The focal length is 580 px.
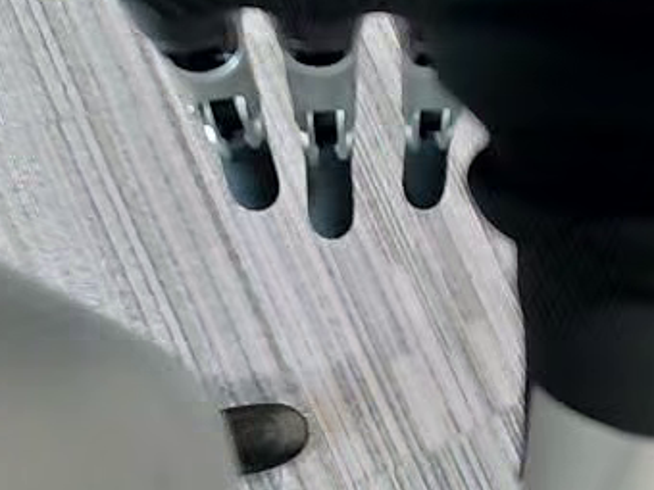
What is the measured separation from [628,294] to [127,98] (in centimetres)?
63.2

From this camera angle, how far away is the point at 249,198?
0.179 metres

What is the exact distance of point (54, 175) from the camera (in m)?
0.586

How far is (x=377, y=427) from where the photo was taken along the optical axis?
58.6cm

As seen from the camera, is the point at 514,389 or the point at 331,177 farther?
the point at 514,389

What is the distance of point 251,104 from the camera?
0.151m

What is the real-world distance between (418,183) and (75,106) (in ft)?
1.701

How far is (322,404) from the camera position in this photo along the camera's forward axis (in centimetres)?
57.9

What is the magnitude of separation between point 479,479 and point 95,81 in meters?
0.564

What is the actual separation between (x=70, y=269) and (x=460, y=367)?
402 millimetres

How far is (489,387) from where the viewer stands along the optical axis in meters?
0.631

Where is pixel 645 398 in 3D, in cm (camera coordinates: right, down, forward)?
(3.3, 1.6, 5.5)

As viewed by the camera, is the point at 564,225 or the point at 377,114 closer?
the point at 564,225

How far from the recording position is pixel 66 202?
58.0cm

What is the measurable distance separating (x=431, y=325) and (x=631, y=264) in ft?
1.963

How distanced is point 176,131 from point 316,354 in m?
0.265

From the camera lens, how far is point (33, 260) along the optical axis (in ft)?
1.830

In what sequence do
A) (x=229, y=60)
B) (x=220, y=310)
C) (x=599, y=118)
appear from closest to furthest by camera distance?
(x=599, y=118) → (x=229, y=60) → (x=220, y=310)

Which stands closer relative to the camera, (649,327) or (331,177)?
(649,327)

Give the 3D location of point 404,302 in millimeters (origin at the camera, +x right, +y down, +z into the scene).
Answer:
(88, 63, 637)

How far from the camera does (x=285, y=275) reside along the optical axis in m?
0.611

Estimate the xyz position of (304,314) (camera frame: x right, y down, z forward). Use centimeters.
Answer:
(-2.1, 7.1, 60.4)

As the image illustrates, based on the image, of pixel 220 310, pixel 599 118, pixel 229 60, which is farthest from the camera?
pixel 220 310
